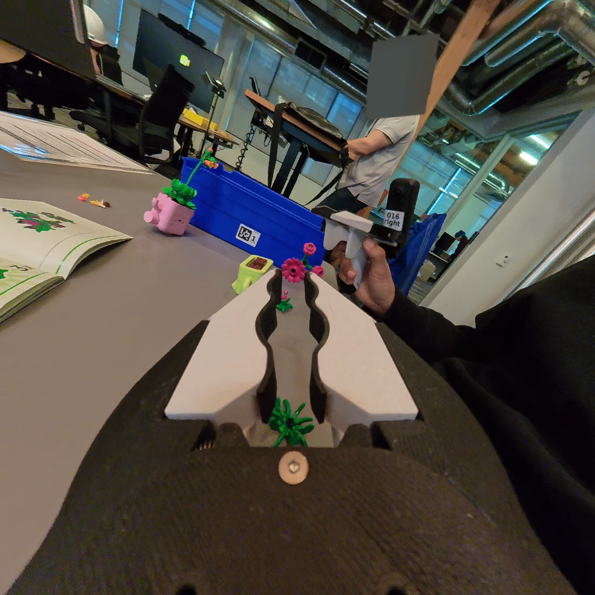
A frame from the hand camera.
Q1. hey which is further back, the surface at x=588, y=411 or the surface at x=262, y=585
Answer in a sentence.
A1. That would be the surface at x=588, y=411.

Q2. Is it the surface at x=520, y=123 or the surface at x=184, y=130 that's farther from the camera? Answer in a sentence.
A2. The surface at x=184, y=130 is farther.

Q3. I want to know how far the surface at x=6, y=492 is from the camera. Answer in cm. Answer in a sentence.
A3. I'd estimate 11 centimetres.

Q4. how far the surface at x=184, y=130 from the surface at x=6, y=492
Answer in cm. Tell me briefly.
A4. Straight line: 462 centimetres.

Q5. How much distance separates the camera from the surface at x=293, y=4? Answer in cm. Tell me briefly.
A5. Roughly 386 centimetres.

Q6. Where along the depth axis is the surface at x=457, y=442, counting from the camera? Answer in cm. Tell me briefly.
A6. 6 centimetres, roughly.

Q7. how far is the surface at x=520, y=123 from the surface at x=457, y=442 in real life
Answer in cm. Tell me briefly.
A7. Looks like 448 centimetres.

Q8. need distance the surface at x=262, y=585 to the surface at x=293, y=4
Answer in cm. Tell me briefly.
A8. About 597 centimetres, straight-line.

